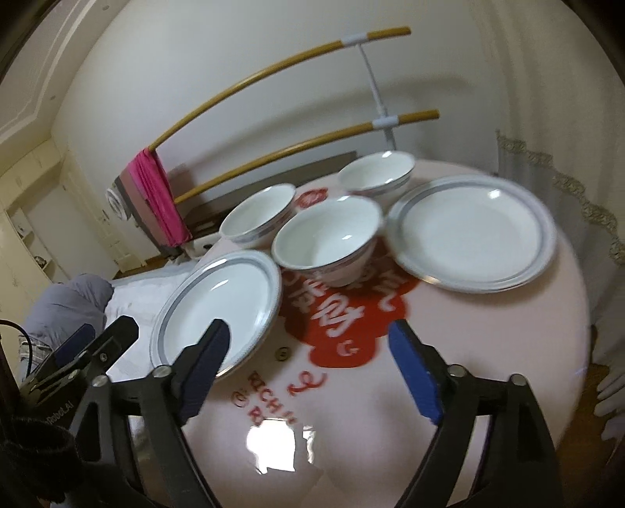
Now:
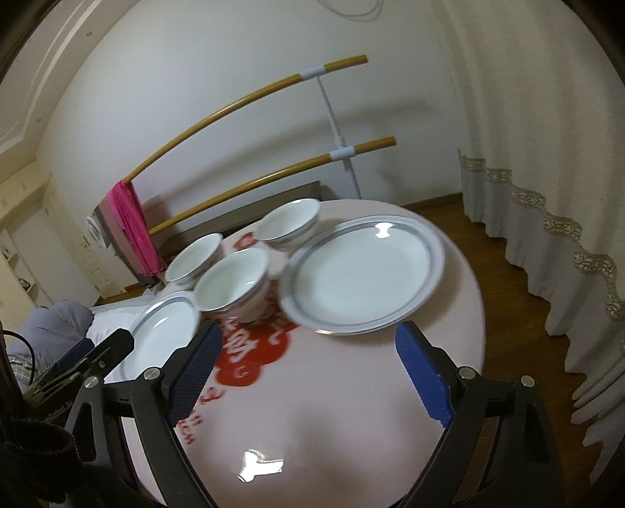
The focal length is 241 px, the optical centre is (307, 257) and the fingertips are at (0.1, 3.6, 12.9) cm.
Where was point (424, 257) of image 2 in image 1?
[532, 225]
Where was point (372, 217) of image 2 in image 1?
[467, 177]
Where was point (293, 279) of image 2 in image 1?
[400, 233]
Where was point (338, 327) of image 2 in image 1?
[474, 285]
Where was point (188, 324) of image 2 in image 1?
[257, 289]
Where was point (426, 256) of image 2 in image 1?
[534, 224]
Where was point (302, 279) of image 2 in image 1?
[409, 234]
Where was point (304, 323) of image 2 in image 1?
[433, 279]
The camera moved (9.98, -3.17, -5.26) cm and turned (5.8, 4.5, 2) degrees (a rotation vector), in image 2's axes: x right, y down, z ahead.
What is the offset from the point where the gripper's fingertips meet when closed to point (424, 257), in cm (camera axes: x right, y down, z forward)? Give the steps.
Same point in image 1: (532, 225)
Lens distortion: too large to triangulate
Depth by eye ≈ 26.9 cm
Right of the camera ≈ 14.2 cm
Down from the camera ≈ 0.0 cm
Offset = (right, down, depth) − fingertips = (14.2, 0.0, 26.9) − (0.1, 3.6, 12.9) = (14.1, -3.6, 14.0) cm
Between the fingers? no
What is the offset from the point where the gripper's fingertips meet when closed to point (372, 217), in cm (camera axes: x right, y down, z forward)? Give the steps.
Same point in image 1: (467, 177)
Lens distortion: too large to triangulate
Depth by eye ≈ 35.6 cm
Right of the camera ≈ 9.8 cm
Down from the camera ≈ -6.1 cm
Offset = (right, down, depth) − fingertips = (9.8, -6.1, 35.6) − (0.1, 3.6, 12.9) = (9.7, -9.7, 22.7) cm
Between the fingers? no
